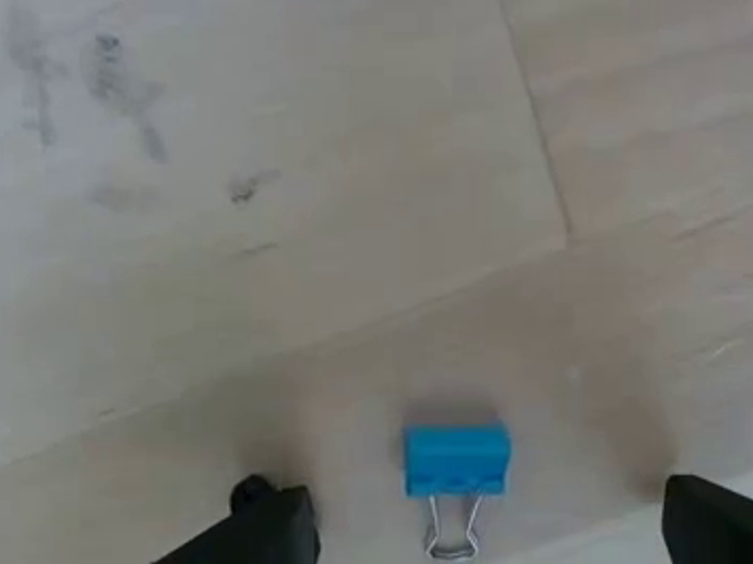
Give the vertical distance between the gripper's pointing direction and the tiny blue clip near [457, 463] in the hand-mounted camera view. Reply in plain English. Should be 0.3 in up.
Give the horizontal offset in the image from the fingertips to the tiny blue clip near [457, 463]. Reply in plain English. 0.2 in to the left or so.
